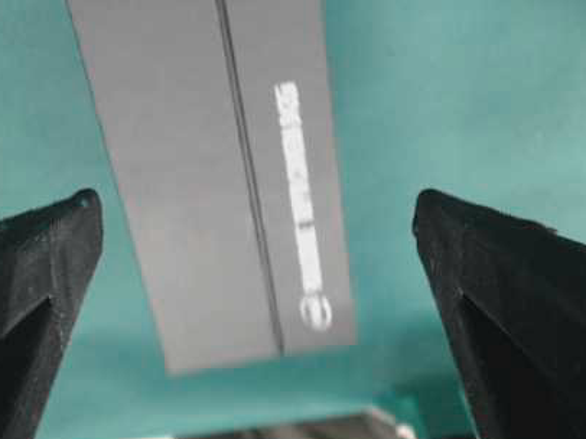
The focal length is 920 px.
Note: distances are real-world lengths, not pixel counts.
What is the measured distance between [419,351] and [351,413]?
0.039 meters

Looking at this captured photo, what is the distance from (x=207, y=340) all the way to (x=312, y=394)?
6.10 inches

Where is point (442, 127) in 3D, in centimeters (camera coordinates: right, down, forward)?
(5.3, -3.3, 33.0)

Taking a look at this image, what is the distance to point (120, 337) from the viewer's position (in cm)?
35.5

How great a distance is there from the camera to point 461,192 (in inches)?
13.71

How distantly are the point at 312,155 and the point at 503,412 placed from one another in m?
0.091

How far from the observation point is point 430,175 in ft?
1.118

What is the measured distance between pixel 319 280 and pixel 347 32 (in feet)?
0.345

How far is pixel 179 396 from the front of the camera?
373 millimetres

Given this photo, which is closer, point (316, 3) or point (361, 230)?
point (316, 3)

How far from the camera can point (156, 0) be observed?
0.184m

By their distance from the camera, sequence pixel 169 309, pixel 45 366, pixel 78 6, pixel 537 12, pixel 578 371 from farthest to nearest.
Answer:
pixel 537 12 > pixel 169 309 > pixel 78 6 > pixel 45 366 > pixel 578 371

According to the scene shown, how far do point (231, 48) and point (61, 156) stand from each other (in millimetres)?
135

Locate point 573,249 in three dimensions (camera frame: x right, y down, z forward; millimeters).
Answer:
(38, 4, 127)

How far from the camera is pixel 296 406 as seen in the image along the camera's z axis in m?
0.385

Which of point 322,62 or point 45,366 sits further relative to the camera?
point 322,62

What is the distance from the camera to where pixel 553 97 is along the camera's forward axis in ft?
1.088

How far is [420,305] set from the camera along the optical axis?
375 millimetres

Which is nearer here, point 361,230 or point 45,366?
point 45,366

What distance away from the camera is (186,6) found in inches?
7.29

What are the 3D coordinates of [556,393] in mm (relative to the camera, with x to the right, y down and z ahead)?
(37, 24, 133)

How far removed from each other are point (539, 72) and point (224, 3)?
0.561 ft

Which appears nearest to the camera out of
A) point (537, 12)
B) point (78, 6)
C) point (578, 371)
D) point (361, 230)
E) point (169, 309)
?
point (578, 371)
